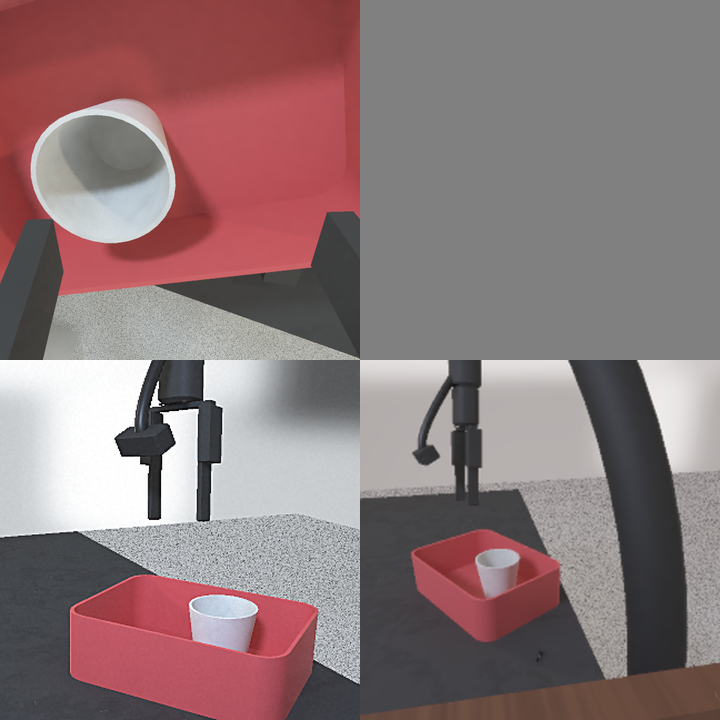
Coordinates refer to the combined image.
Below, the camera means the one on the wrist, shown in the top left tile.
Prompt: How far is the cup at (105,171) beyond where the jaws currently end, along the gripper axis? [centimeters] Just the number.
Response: 16.2

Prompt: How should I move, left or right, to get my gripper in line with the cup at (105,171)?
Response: left

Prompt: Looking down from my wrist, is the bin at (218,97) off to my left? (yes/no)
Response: No

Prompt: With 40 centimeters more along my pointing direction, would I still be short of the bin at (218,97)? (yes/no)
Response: No

